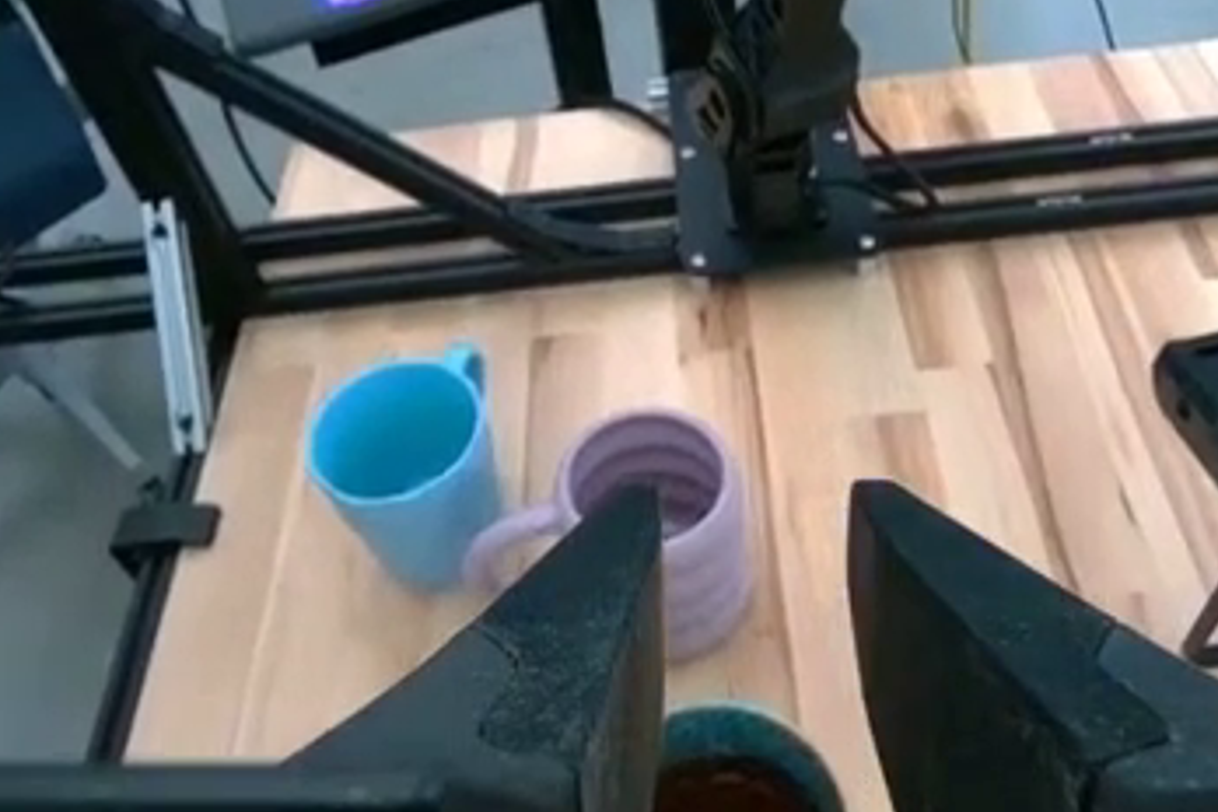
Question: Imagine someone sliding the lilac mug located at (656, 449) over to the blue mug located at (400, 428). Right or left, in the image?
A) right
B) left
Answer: B

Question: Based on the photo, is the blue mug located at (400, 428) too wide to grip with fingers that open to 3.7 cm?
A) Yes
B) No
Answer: A

